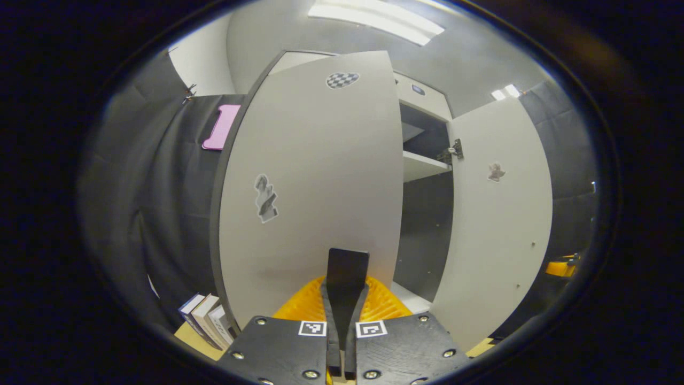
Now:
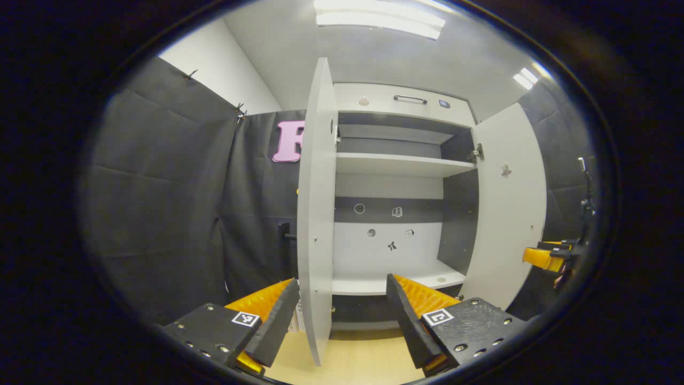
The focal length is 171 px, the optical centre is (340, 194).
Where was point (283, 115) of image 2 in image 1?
[229, 98]
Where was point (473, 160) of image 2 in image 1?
[447, 160]
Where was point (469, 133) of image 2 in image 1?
[444, 128]
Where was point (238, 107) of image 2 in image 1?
[190, 87]
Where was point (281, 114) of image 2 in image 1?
[228, 97]
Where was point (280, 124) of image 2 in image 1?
[221, 107]
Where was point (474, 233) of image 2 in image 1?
[442, 252]
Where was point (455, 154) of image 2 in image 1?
[419, 154]
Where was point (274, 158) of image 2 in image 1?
[204, 144]
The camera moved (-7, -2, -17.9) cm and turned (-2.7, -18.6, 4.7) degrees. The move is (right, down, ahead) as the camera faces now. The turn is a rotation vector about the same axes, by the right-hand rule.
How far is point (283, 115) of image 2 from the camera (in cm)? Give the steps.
In image 1: (229, 98)
Lens distortion: too large to triangulate
Estimated depth ≈ 103.2 cm
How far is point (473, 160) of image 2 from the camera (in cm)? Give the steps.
In image 1: (447, 160)
Lens distortion: too large to triangulate
Estimated depth ≈ 46.9 cm
